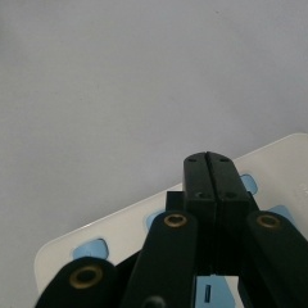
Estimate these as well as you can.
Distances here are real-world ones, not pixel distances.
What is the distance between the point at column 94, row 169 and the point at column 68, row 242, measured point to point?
5.6 centimeters
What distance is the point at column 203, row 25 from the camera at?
21.3 centimeters
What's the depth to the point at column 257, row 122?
17.8 centimeters
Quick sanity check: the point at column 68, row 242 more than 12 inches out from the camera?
No
